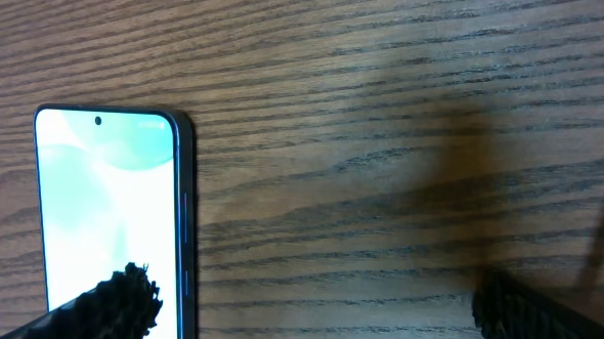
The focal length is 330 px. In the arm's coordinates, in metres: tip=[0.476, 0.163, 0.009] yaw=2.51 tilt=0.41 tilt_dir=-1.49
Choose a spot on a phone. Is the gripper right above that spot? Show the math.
Phone: at (115, 152)
Going straight down, the gripper lands at: (338, 263)
Gap right in the picture ≈ -0.085 m
Gap up in the picture ≈ 0.035 m
Picture right, in the arm's axes = (cos(yaw), sin(yaw)) = (cos(2.51), sin(2.51)) = (-0.807, 0.590)
Picture up, in the arm's axes = (-sin(yaw), cos(yaw)) = (-0.590, -0.807)
Move = gap right · picture right + gap up · picture up = -0.085 · (-0.807, 0.590) + 0.035 · (-0.590, -0.807) = (0.048, -0.078) m
Target = tip + move = (0.476, 0.163) + (0.048, -0.078) = (0.524, 0.085) m
Length of the move = √(0.048² + (-0.078)²) = 0.092 m
Lined up (within 0.02 m)? 0.092 ≥ 0.02, so no
